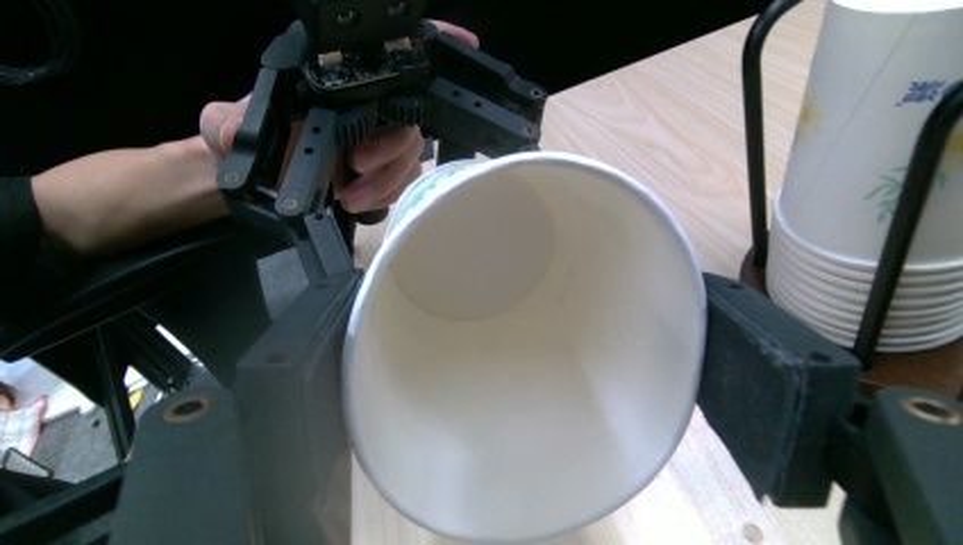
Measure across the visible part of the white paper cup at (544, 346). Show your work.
Actual size ≈ 6.1 cm
Opposite edges: (346, 346), (702, 346)
Size in pixels = 702 - 346 = 356 px
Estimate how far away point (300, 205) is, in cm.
16.3
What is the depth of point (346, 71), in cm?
18.9
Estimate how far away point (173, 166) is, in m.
0.33
